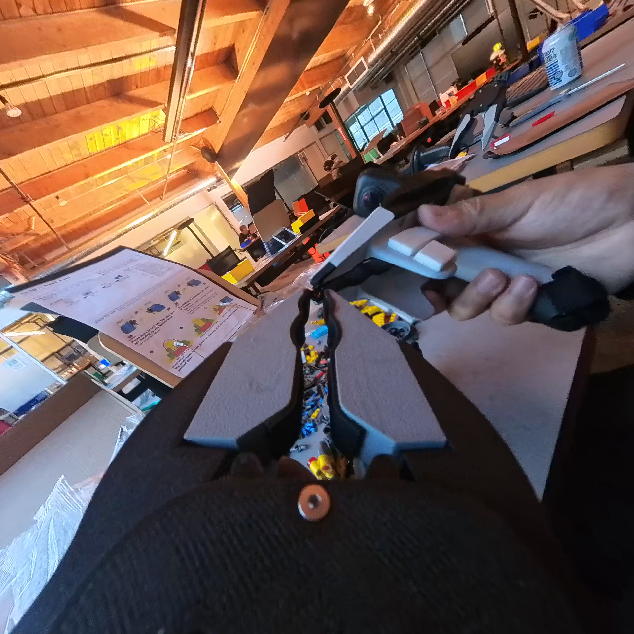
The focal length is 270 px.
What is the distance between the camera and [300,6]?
3614mm

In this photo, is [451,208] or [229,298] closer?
[451,208]

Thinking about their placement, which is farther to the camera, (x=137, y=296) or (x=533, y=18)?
(x=533, y=18)

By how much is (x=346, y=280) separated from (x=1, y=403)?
653.8 centimetres

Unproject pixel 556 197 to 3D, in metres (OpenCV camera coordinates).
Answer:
(0.138, -0.069, 0.153)

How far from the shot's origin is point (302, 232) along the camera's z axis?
2.267 meters

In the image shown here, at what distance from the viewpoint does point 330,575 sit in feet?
0.136

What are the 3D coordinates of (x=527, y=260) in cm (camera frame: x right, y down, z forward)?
(14.0, -3.8, 17.7)

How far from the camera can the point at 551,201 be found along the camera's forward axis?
6.05 inches

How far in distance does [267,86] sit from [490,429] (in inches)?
240.46

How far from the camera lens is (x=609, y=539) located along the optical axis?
7.60 inches

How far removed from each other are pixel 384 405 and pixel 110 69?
516.2 cm

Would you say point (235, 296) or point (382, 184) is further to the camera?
point (235, 296)

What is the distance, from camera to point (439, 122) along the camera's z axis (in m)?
3.535

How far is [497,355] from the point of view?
0.882ft

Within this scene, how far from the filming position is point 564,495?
207 mm

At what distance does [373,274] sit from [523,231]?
0.307 ft

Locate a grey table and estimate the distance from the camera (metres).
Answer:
(480, 370), 0.266 metres
